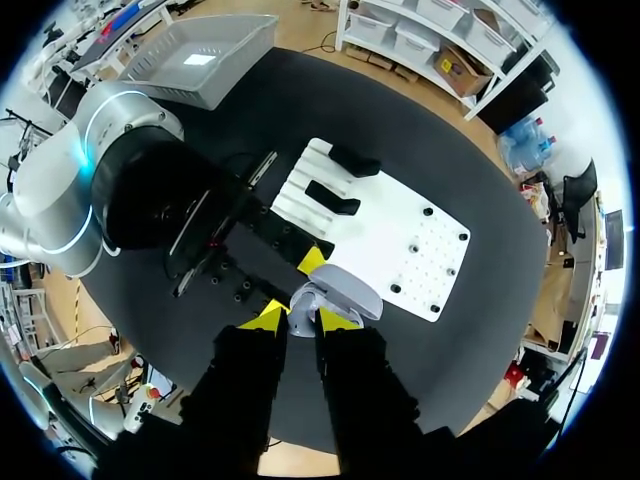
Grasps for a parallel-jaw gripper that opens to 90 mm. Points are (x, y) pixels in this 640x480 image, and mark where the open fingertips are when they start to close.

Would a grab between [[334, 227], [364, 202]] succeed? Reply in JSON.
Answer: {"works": true}

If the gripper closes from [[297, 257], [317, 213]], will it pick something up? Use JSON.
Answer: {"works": false, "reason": "misses"}

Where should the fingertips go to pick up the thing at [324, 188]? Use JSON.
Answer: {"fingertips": [[322, 216], [337, 188]]}

